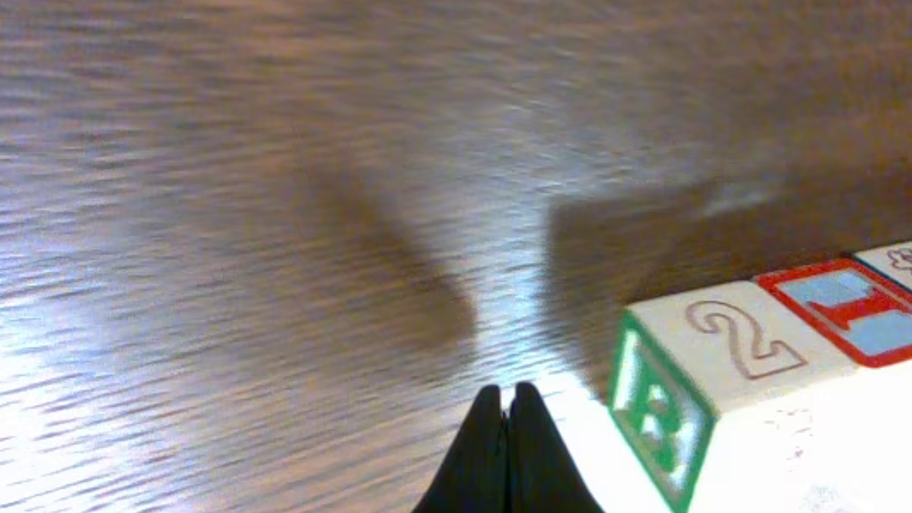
For the jaws to reach the red-bordered block at (x=878, y=322), they need to travel 70 millimeters to the right, 8 millimeters up and 15 millimeters forward.
